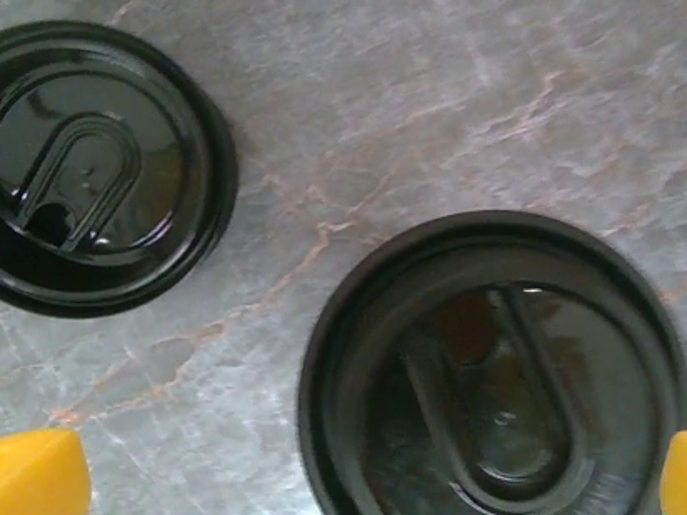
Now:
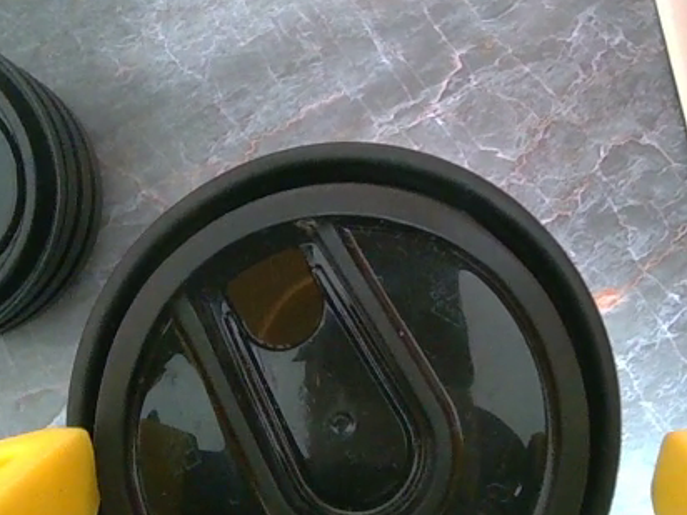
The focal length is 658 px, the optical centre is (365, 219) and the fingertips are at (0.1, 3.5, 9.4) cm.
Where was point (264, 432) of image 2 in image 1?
[453, 424]
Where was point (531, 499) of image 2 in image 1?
[633, 486]
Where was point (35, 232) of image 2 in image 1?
[204, 219]
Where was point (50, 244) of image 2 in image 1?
[211, 228]
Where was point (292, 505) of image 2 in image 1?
[469, 474]
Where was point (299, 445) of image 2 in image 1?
[474, 433]
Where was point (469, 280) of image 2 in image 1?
[605, 330]
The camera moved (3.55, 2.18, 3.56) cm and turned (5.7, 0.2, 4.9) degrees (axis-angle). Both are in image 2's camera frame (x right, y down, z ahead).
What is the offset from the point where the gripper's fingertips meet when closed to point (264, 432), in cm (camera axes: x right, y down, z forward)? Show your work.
In image 1: (453, 424)
Lens distortion: small
With the camera's turn undone = (453, 424) rotated by (-5.7, -0.2, -4.9) degrees = (475, 490)
Disparity in x = 475 - 264 = 211 px
Pixels from centre = 475 - 365 = 110 px
Depth = (focal length * move right - pixels from centre * move ahead) / disparity = (658 * 3.55 - 110 * 3.56) / 211 = (2335.9 - 391.6) / 211 = 1944.3 / 211 = 9.2 cm
Right of the camera = (x - centre x) * depth / focal length = (264 - 365) * 9.2 / 658 = -1.4 cm
Down from the camera = (y - centre y) * depth / focal length = (432 - 219) * 9.2 / 658 = 3.0 cm
From the fingertips = (right, down, depth) - fingertips = (-1.4, 3.0, 9.2) - (0.1, 3.5, 9.4) = (-1.5, -0.5, -0.2) cm
If I closed now, would that point be between the fingertips? yes
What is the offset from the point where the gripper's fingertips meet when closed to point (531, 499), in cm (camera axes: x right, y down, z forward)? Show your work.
In image 1: (633, 486)
Lens distortion: small
With the camera's turn undone = (633, 486) rotated by (-5.7, -0.2, -4.9) degrees = (668, 540)
Disparity in x = 668 - 531 = 137 px
Pixels from centre = 668 - 365 = 303 px
Depth = (focal length * move right - pixels from centre * move ahead) / disparity = (658 * 3.55 - 303 * 3.56) / 137 = (2335.9 - 1078.68) / 137 = 1257.22 / 137 = 9.2 cm
Right of the camera = (x - centre x) * depth / focal length = (531 - 365) * 9.2 / 658 = 2.3 cm
Down from the camera = (y - centre y) * depth / focal length = (499 - 219) * 9.2 / 658 = 3.9 cm
From the fingertips = (right, down, depth) - fingertips = (2.3, 3.9, 9.2) - (0.1, 3.5, 9.4) = (2.2, 0.4, -0.2) cm
If I closed now, would that point be between the fingertips? maybe
